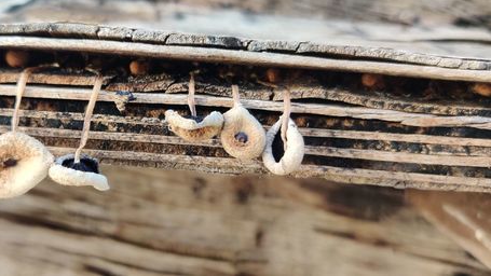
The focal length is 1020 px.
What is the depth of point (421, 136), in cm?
13.1
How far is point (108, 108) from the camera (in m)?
0.132
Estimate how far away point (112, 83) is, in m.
0.131
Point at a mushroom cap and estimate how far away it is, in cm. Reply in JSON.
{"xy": [13, 165], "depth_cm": 12.8}
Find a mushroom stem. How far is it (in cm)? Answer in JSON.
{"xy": [89, 118], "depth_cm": 13.0}
